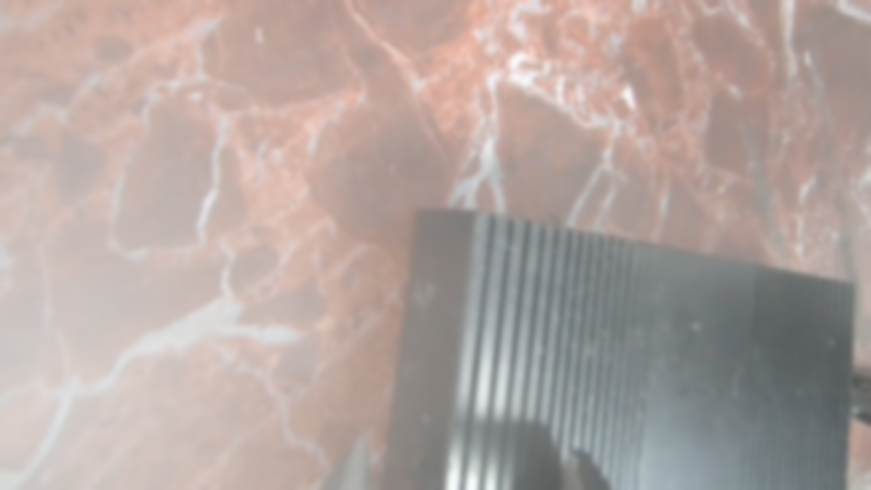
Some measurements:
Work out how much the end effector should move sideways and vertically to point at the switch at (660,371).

Right by 2 inches, up by 0 inches.

